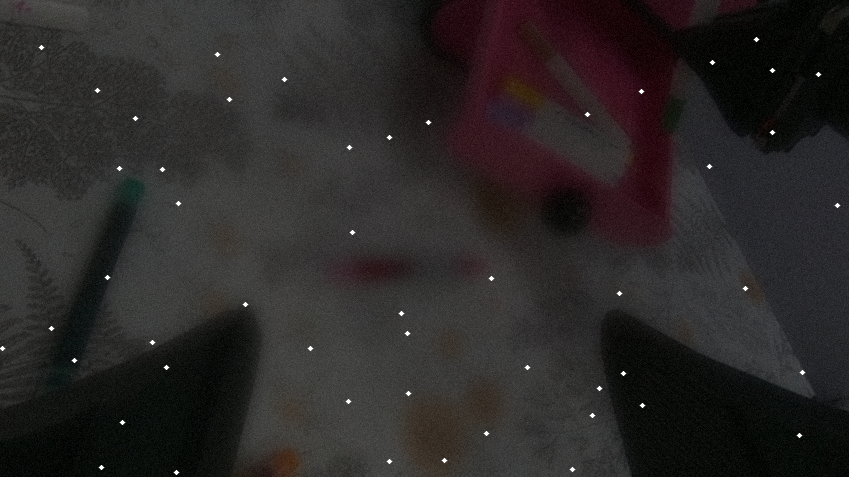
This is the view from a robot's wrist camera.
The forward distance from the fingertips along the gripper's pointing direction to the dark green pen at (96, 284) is 5.2 centimeters.
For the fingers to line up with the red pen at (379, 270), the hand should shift 2.8 centimeters to the left.
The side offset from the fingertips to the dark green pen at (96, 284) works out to 12.9 centimeters to the left.
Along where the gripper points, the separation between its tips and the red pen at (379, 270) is 11.0 centimeters.
